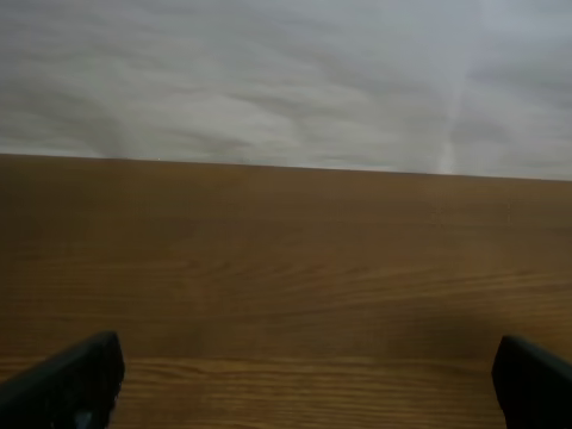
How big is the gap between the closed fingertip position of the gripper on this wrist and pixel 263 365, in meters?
0.227

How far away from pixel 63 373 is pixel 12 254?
416 mm

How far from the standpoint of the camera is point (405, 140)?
0.622m

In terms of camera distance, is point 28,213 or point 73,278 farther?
point 28,213

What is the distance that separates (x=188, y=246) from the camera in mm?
443

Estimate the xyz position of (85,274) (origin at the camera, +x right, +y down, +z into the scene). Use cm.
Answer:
(-20.0, 6.0, 39.4)

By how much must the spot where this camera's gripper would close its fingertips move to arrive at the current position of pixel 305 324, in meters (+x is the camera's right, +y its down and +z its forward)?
(0.013, 0.063, 0.249)

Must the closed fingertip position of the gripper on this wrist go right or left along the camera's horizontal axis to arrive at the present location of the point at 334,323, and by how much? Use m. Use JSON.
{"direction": "right", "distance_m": 0.039}

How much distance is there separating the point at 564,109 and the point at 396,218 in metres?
0.350

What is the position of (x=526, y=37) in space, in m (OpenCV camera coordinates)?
(0.347, -0.255, 0.537)

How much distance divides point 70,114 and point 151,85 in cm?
13.7

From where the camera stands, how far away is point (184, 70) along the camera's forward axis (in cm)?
57.0

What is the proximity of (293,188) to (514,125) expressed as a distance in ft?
1.224

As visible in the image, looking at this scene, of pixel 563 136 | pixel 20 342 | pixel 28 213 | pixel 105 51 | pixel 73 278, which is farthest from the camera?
pixel 563 136

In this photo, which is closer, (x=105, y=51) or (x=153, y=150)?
(x=105, y=51)

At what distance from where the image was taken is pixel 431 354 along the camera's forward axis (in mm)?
319

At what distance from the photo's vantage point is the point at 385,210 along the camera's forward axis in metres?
0.531

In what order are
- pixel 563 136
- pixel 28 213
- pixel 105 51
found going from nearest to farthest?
1. pixel 28 213
2. pixel 105 51
3. pixel 563 136

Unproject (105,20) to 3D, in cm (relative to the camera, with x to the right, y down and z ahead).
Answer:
(-24.5, -26.4, 53.5)

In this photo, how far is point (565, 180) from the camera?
65.1cm

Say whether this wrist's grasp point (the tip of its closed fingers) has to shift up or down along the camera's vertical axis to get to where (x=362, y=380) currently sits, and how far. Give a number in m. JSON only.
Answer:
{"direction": "down", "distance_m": 0.093}

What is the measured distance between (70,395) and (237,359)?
243 mm

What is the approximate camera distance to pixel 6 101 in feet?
1.937

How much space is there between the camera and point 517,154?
2.066 ft

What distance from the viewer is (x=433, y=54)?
553 millimetres

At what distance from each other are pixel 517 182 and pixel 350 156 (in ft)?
0.940

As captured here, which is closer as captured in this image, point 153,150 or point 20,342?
point 20,342
